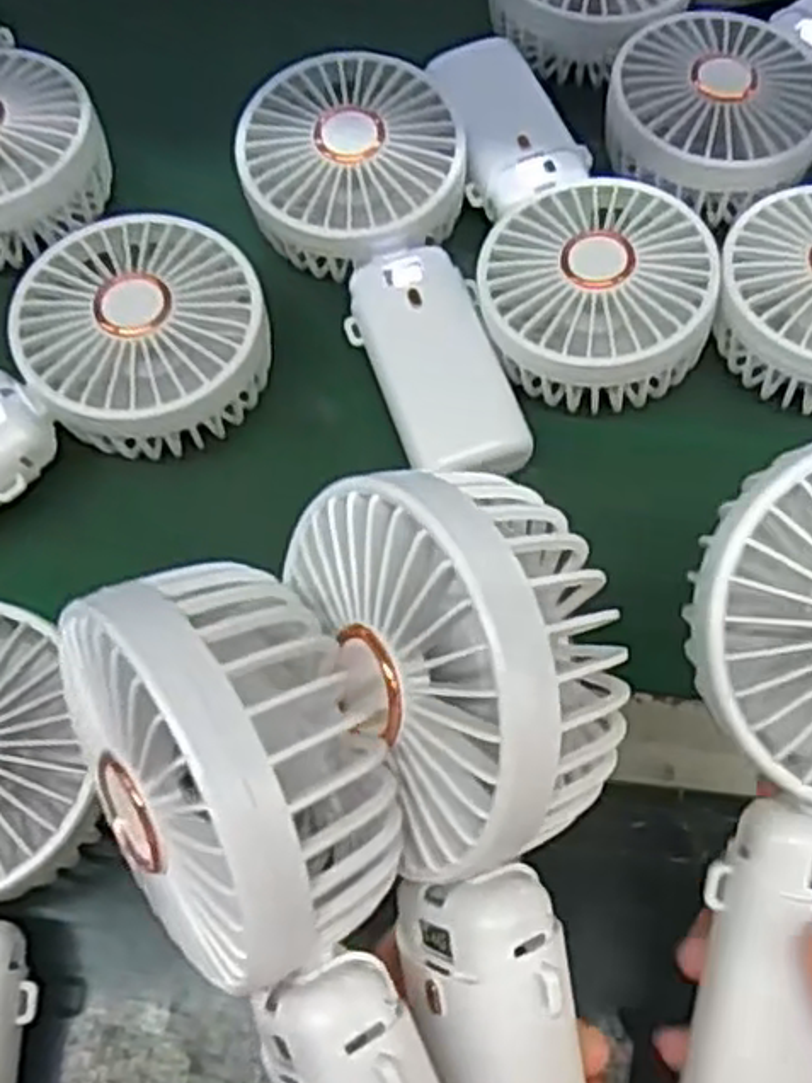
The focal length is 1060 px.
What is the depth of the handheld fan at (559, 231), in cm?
42.7
